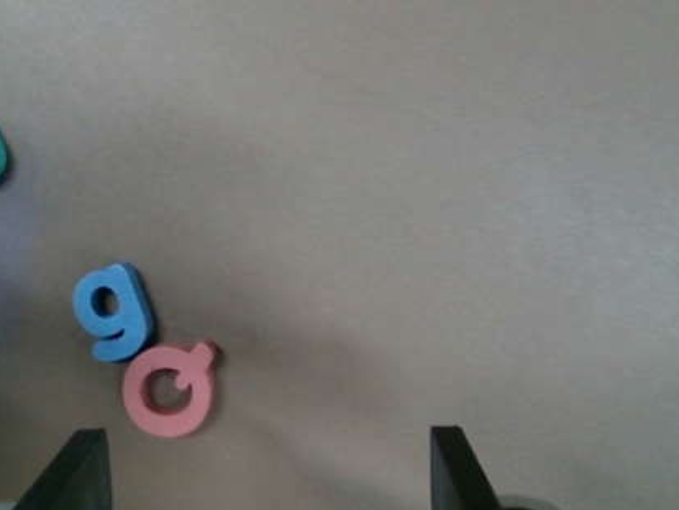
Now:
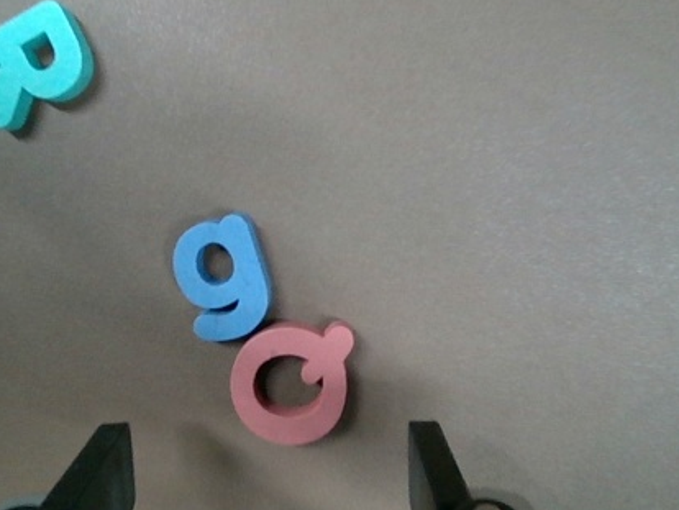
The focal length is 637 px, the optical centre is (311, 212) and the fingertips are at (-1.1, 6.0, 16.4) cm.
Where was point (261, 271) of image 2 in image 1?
[140, 305]
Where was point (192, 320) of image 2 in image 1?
[91, 347]
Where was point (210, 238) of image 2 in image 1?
[100, 283]
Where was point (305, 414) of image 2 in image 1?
[182, 412]
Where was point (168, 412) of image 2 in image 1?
[79, 418]
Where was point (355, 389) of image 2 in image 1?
[220, 388]
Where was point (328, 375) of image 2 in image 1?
[196, 381]
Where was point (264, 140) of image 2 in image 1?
[140, 203]
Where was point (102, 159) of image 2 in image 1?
[17, 227]
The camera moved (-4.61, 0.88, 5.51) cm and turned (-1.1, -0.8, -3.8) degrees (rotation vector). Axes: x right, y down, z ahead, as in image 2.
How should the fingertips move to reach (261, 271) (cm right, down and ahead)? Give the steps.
Match in image 1: (140, 305)
Lens distortion: small
Without the rotation = (140, 305) rotated by (1.1, 0.8, 3.8) degrees = (145, 281)
Parallax in x = 145 - 261 = -116 px
Pixels from centre = 145 - 311 = -166 px
Depth = (focal length × move right - pixels from centre × move ahead) / parallax = (637 × (-4.61) - (-166) × 5.51) / (-116) = (-2936.57 - (-914.66)) / (-116) = -2021.91 / (-116) = 17.4 cm
Right of the camera = (x - centre x) × depth / focal length = (261 - 311) × 17.4 / 637 = -1.4 cm
Down from the camera = (y - centre y) × depth / focal length = (271 - 212) × 17.4 / 637 = 1.6 cm
From the fingertips = (right, down, depth) - fingertips = (-1.4, 1.6, 17.4) - (-1.1, 6.0, 16.4) = (-0.3, -4.4, 1.0) cm
Is that point where the fingertips would close? no
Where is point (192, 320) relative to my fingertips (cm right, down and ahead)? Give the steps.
Match in image 1: (91, 347)
Lens distortion: small
Without the rotation = (91, 347) rotated by (1.1, 0.8, 3.8) degrees = (94, 319)
Parallax in x = 94 - 192 = -98 px
Pixels from centre = 94 - 311 = -217 px
Depth = (focal length × move right - pixels from centre × move ahead) / parallax = (637 × (-4.61) - (-217) × 5.51) / (-98) = (-2936.57 - (-1195.67)) / (-98) = -1740.9 / (-98) = 17.8 cm
Right of the camera = (x - centre x) × depth / focal length = (192 - 311) × 17.8 / 637 = -3.3 cm
Down from the camera = (y - centre y) × depth / focal length = (320 - 212) × 17.8 / 637 = 3.0 cm
From the fingertips = (right, down, depth) - fingertips = (-3.3, 3.0, 17.8) - (-1.1, 6.0, 16.4) = (-2.2, -3.0, 1.4) cm
Is that point where the fingertips would close? no
